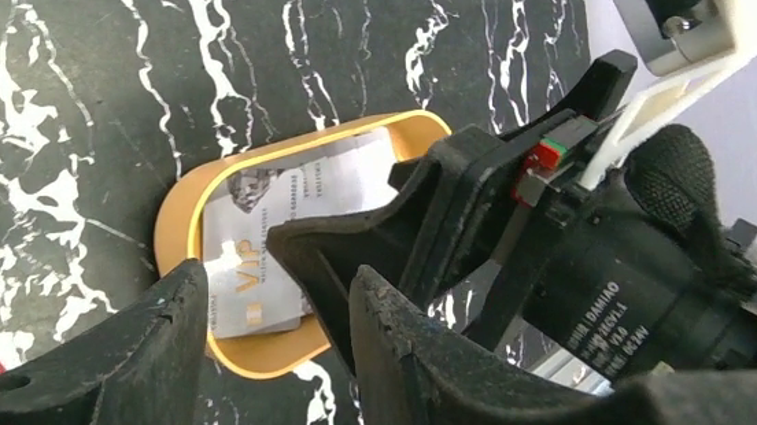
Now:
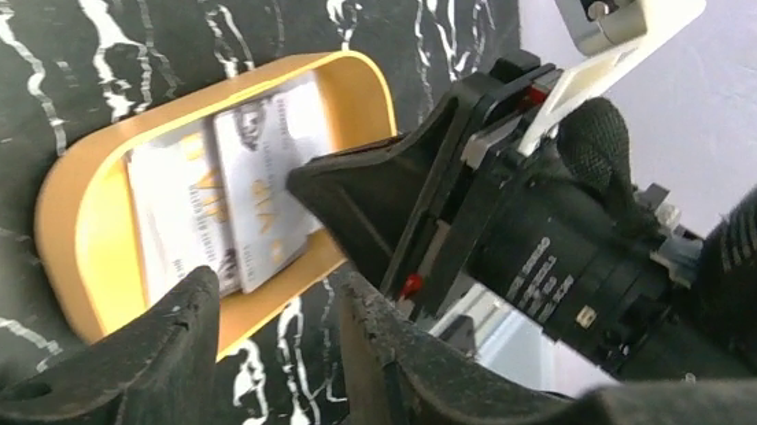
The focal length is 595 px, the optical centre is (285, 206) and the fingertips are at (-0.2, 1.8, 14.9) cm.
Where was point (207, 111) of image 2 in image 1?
[291, 151]
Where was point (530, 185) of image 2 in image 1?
[593, 222]
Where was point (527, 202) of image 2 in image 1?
[590, 241]
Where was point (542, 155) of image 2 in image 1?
[607, 189]
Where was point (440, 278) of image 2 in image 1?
[493, 322]
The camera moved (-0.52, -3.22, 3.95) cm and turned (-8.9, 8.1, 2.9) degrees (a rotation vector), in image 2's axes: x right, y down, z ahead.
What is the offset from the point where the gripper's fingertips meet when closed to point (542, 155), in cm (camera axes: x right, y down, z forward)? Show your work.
Match in image 1: (607, 189)
Lens distortion: small
Without the rotation = (607, 189) rotated by (8.9, -8.1, -2.9) degrees = (506, 86)
Disparity in y = 86 - 155 = -69 px
Pixels from centre = 86 - 206 = -120 px
Depth = (focal length * move down - pixels from centre * move ahead) / disparity = (595 * (-3.22) - (-120) * 3.95) / (-69) = (-1915.9 - (-474)) / (-69) = -1441.9 / (-69) = 20.9 cm
Right of the camera = (x - centre x) * depth / focal length = (542 - 285) * 20.9 / 595 = 9.0 cm
Down from the camera = (y - centre y) * depth / focal length = (155 - 206) * 20.9 / 595 = -1.8 cm
Offset = (right, down, depth) - fingertips = (9.0, -1.8, 20.9) - (-0.2, 1.8, 14.9) = (9.2, -3.6, 6.0) cm
Is that point where the fingertips would close? no
